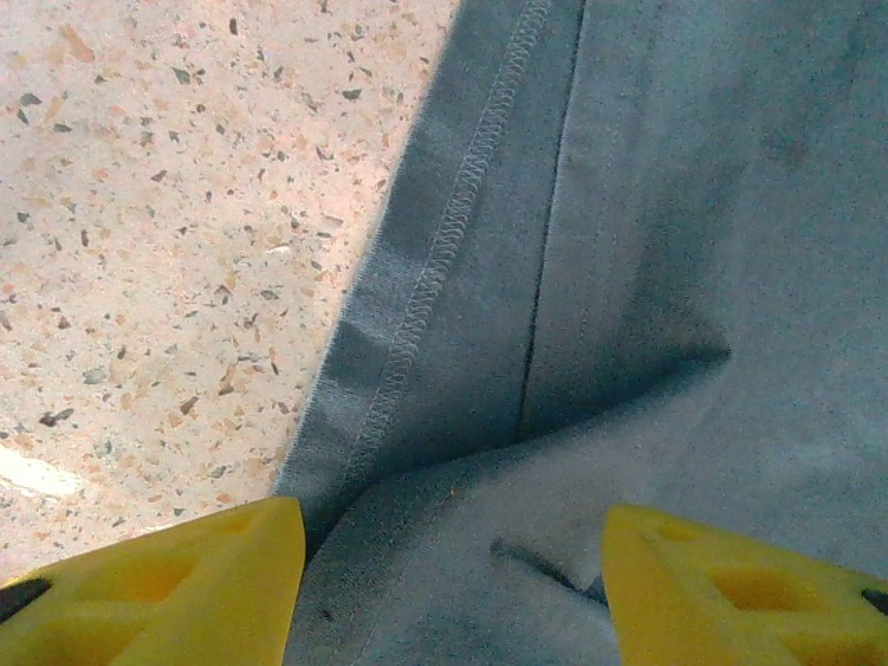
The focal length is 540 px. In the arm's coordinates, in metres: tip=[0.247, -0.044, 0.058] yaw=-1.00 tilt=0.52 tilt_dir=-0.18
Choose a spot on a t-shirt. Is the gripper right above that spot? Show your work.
T-shirt: at (458, 236)
Spot straight below the gripper: (383, 447)
Error right in the picture ≈ 0.021 m
Error up in the picture ≈ 0.054 m
Picture right, in the arm's axes = (cos(yaw), sin(yaw)) = (cos(-1.00), sin(-1.00)) = (0.540, -0.841)
Picture up, in the arm's axes = (-sin(yaw), cos(yaw)) = (0.841, 0.540)
Move = error right × picture right + error up × picture up = 0.021 × (0.540, -0.841) + 0.054 × (0.841, 0.540) = (0.057, 0.011) m
New position = tip + move = (0.247, -0.044) + (0.057, 0.011) = (0.304, -0.033) m
Distance to move = √(0.057² + 0.011²) = 0.058 m
Lined up (within 0.02 m)? 0.058 ≥ 0.02, so no
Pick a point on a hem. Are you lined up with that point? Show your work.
Hem: at (414, 305)
Spot straight below the gripper: (383, 447)
Error right in the picture ≈ 0.009 m
Error up in the picture ≈ 0.037 m
Picture right, in the arm's axes = (cos(yaw), sin(yaw)) = (cos(-1.00), sin(-1.00)) = (0.540, -0.841)
Picture up, in the arm's axes = (-sin(yaw), cos(yaw)) = (0.841, 0.540)
Move = error right × picture right + error up × picture up = 0.009 × (0.540, -0.841) + 0.037 × (0.841, 0.540) = (0.036, 0.012) m
New position = tip + move = (0.247, -0.044) + (0.036, 0.012) = (0.283, -0.032) m
Distance to move = √(0.036² + 0.012²) = 0.038 m
Lined up (within 0.02 m)? 0.038 ≥ 0.02, so no
